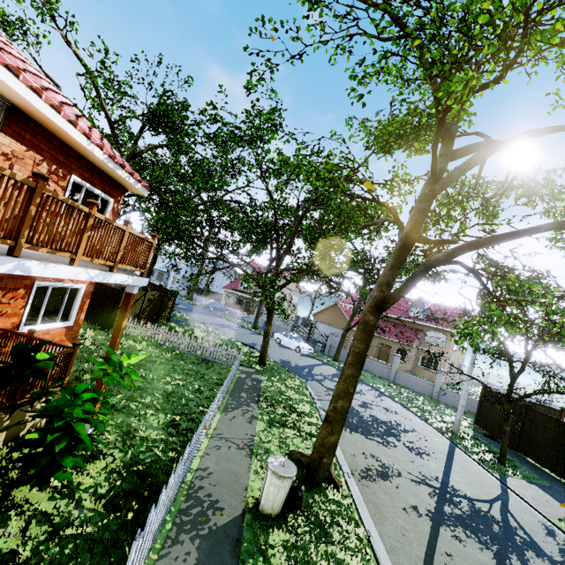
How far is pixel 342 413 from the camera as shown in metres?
7.36

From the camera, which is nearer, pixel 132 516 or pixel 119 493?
pixel 132 516

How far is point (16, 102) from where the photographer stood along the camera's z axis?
5.61m

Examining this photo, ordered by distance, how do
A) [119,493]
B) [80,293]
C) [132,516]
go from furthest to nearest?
[80,293] > [119,493] > [132,516]

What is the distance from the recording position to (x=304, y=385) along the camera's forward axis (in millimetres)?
16219

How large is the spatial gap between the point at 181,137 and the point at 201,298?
122ft

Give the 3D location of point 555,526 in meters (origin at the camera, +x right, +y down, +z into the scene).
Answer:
(8.59, 7.68, 8.88)

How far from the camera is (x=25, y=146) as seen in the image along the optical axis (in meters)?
6.19

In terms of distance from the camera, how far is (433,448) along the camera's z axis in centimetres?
1250

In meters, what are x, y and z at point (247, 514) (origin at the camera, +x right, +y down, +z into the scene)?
(-0.70, 4.65, 5.66)

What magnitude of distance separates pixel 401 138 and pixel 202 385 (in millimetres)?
12561

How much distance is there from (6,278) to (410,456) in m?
14.0

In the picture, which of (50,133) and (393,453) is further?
(393,453)

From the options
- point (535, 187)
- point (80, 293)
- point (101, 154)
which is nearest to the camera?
point (101, 154)

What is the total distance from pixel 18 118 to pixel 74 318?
5.90m

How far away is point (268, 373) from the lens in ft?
54.1

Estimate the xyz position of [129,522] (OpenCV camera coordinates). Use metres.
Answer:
(-2.56, 4.00, 4.71)

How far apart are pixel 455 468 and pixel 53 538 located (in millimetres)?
12720

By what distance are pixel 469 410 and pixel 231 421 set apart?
68.6 feet

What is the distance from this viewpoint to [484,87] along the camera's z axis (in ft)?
19.1

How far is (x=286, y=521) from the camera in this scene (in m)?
5.81

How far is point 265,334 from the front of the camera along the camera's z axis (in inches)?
719

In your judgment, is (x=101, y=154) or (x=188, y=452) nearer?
(x=188, y=452)
